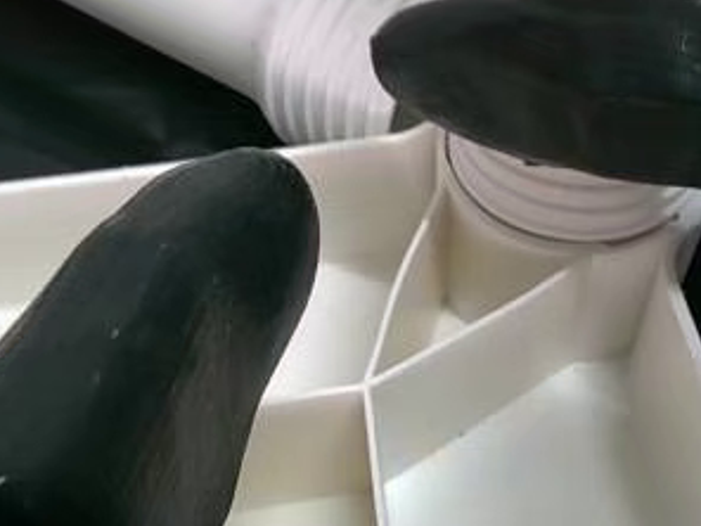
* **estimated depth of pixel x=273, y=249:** 0.092 m.
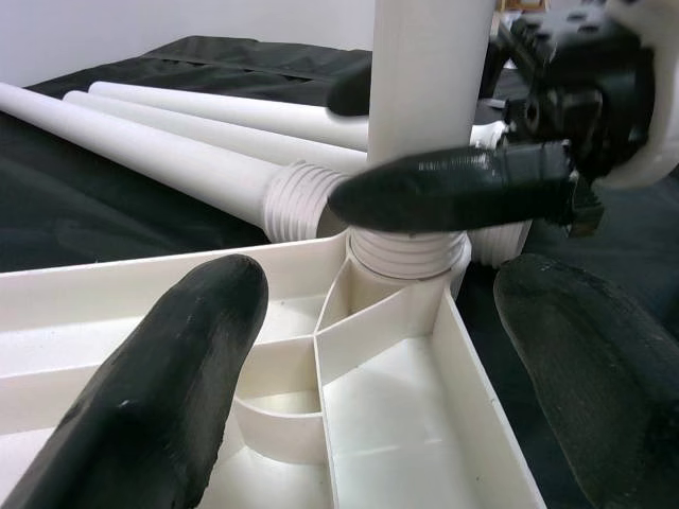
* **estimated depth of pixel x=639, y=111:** 0.131 m.
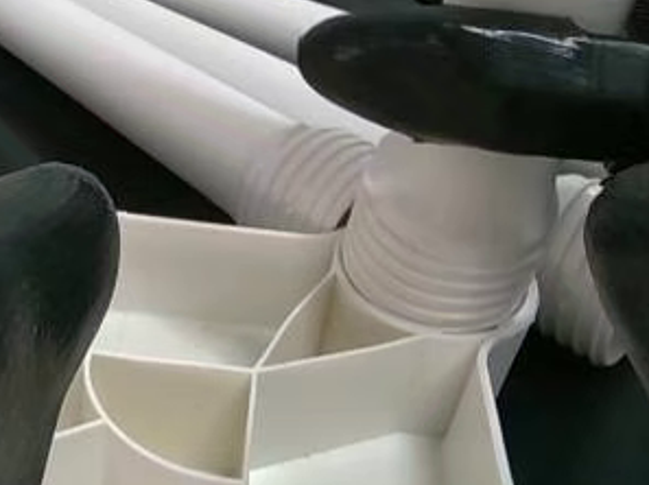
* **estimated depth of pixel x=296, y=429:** 0.204 m.
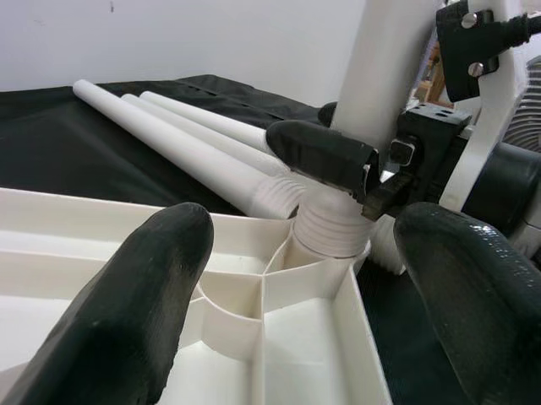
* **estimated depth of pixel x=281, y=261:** 0.227 m.
